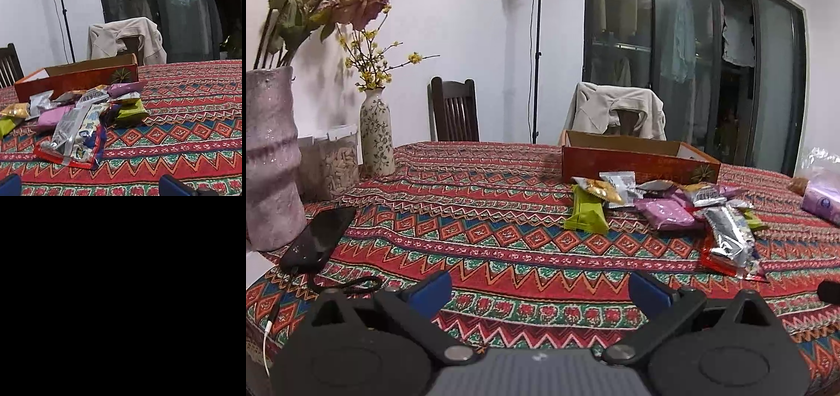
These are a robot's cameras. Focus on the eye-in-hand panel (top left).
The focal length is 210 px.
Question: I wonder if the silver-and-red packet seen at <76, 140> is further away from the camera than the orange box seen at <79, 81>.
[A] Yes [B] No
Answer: [B]

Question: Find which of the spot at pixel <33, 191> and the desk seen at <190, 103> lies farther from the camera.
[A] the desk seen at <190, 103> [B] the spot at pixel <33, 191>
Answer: [A]

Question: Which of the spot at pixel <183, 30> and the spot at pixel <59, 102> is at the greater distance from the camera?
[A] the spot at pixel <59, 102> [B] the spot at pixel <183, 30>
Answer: [B]

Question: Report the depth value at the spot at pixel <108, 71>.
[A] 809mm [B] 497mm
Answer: [B]

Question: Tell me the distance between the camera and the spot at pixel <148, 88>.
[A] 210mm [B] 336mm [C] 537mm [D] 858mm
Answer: [C]

